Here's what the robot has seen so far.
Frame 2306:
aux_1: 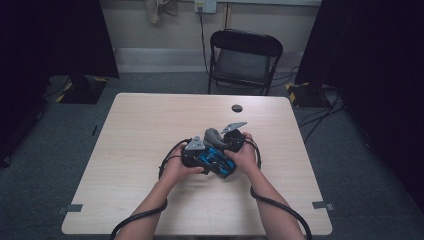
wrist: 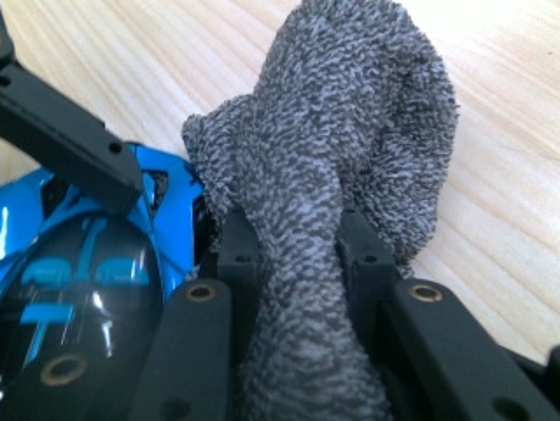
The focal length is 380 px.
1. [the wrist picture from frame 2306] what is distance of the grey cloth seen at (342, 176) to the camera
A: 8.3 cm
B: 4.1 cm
A
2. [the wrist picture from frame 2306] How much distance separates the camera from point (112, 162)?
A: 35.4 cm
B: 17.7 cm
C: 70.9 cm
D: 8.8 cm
D
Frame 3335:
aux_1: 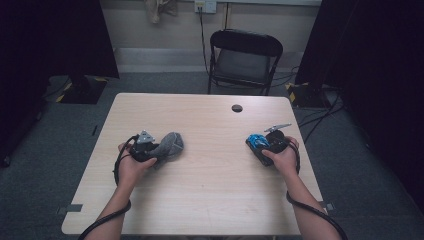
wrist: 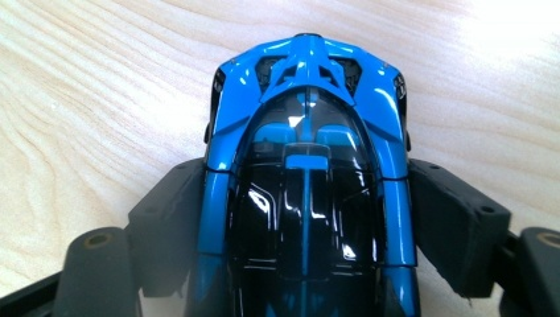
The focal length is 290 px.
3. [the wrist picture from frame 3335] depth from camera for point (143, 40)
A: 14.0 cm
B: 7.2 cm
A
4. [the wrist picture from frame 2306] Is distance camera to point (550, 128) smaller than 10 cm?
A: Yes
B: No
B
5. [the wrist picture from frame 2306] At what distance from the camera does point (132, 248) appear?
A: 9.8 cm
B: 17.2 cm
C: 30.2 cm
A
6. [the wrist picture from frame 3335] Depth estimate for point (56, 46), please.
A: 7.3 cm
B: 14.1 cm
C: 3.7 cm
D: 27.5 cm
B
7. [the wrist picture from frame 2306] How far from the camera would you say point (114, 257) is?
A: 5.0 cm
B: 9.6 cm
B
